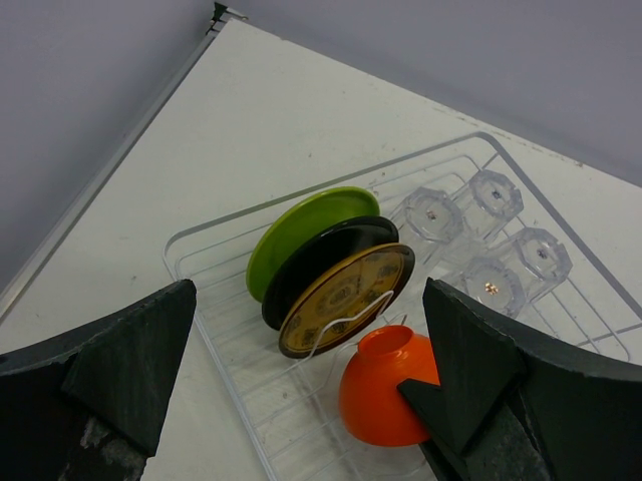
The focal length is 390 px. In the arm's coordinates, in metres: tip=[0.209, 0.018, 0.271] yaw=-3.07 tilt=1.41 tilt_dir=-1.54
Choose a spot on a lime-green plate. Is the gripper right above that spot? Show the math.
Lime-green plate: pixel (333, 205)
Spot straight below the gripper: (247, 413)
Error right in the picture: about 0.045 m
Error up in the picture: about 0.146 m
Picture right, in the arm's axes = (cos(yaw), sin(yaw)) = (cos(-3.07), sin(-3.07)) = (-0.997, -0.072)
Picture up, in the arm's axes = (-sin(yaw), cos(yaw)) = (0.072, -0.997)
Move = error right * picture right + error up * picture up = 0.045 * (-0.997, -0.072) + 0.146 * (0.072, -0.997) = (-0.034, -0.149) m
Goal = tip + move = (0.209, 0.018) + (-0.034, -0.149) = (0.175, -0.131) m
Length of the move = sqrt((-0.034)^2 + (-0.149)^2) = 0.153 m
Lined up (within 0.02 m)? 0.153 >= 0.02, so no
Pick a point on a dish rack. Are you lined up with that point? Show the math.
Dish rack: pixel (284, 396)
Spot straight below the gripper: (247, 413)
Error right in the picture: about 0.034 m
Error up in the picture: about 0.018 m
Picture right, in the arm's axes = (cos(yaw), sin(yaw)) = (cos(-3.07), sin(-3.07)) = (-0.997, -0.072)
Picture up, in the arm's axes = (-sin(yaw), cos(yaw)) = (0.072, -0.997)
Move = error right * picture right + error up * picture up = 0.034 * (-0.997, -0.072) + 0.018 * (0.072, -0.997) = (-0.033, -0.020) m
Goal = tip + move = (0.209, 0.018) + (-0.033, -0.020) = (0.176, -0.002) m
Length of the move = sqrt((-0.033)^2 + (-0.020)^2) = 0.039 m
Lined up (within 0.02 m)? 0.039 >= 0.02, so no
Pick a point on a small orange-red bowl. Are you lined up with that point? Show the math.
Small orange-red bowl: pixel (393, 355)
Spot straight below the gripper: (247, 413)
Error right in the picture: about 0.100 m
Error up in the picture: about 0.031 m
Picture right, in the arm's axes = (cos(yaw), sin(yaw)) = (cos(-3.07), sin(-3.07)) = (-0.997, -0.072)
Picture up, in the arm's axes = (-sin(yaw), cos(yaw)) = (0.072, -0.997)
Move = error right * picture right + error up * picture up = 0.100 * (-0.997, -0.072) + 0.031 * (0.072, -0.997) = (-0.097, -0.038) m
Goal = tip + move = (0.209, 0.018) + (-0.097, -0.038) = (0.112, -0.020) m
Length of the move = sqrt((-0.097)^2 + (-0.038)^2) = 0.104 m
Lined up (within 0.02 m)? 0.104 >= 0.02, so no
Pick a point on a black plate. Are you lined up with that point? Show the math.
Black plate: pixel (348, 237)
Spot straight below the gripper: (247, 413)
Error right in the picture: about 0.056 m
Error up in the picture: about 0.114 m
Picture right, in the arm's axes = (cos(yaw), sin(yaw)) = (cos(-3.07), sin(-3.07)) = (-0.997, -0.072)
Picture up, in the arm's axes = (-sin(yaw), cos(yaw)) = (0.072, -0.997)
Move = error right * picture right + error up * picture up = 0.056 * (-0.997, -0.072) + 0.114 * (0.072, -0.997) = (-0.048, -0.118) m
Goal = tip + move = (0.209, 0.018) + (-0.048, -0.118) = (0.161, -0.100) m
Length of the move = sqrt((-0.048)^2 + (-0.118)^2) = 0.127 m
Lined up (within 0.02 m)? 0.127 >= 0.02, so no
